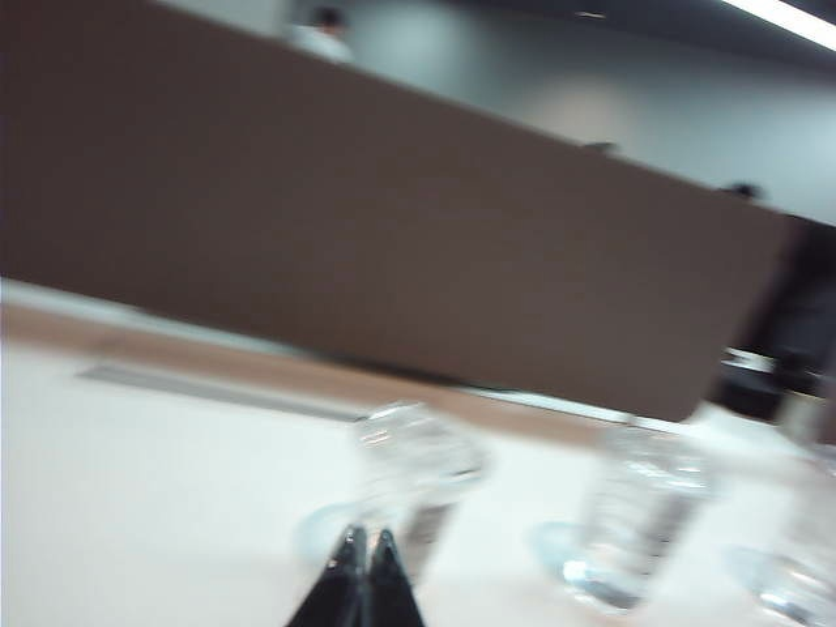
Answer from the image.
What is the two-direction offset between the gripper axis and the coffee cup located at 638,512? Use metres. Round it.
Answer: right 0.16 m; down 0.26 m
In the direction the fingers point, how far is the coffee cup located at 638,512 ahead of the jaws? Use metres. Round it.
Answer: 0.25 m
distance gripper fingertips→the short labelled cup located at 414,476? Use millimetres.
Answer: 300 mm
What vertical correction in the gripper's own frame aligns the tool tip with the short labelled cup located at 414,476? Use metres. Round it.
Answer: down 0.20 m
